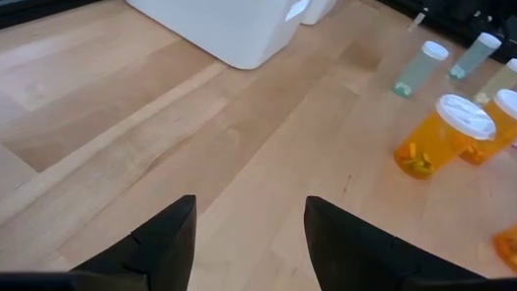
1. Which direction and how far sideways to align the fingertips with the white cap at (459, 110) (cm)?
Approximately 17.7 centimetres to the right.
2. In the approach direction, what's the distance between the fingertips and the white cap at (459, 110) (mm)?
152 millimetres more.
